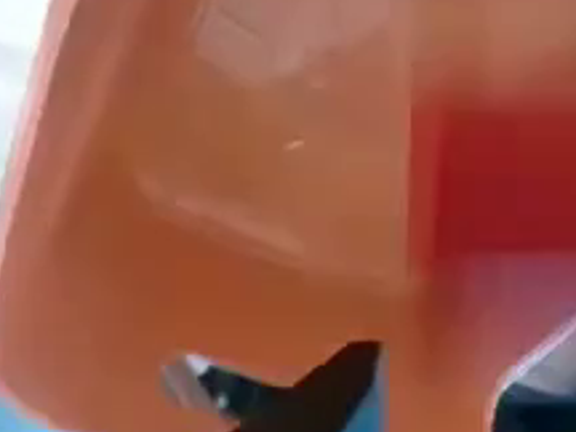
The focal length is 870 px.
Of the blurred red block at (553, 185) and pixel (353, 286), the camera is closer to the blurred red block at (553, 185).
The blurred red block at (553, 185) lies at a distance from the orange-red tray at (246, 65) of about 0.066 metres.
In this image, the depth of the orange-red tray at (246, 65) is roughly 0.171 metres.
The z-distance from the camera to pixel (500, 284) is 0.190 metres.
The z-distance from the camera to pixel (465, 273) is 0.194 metres.
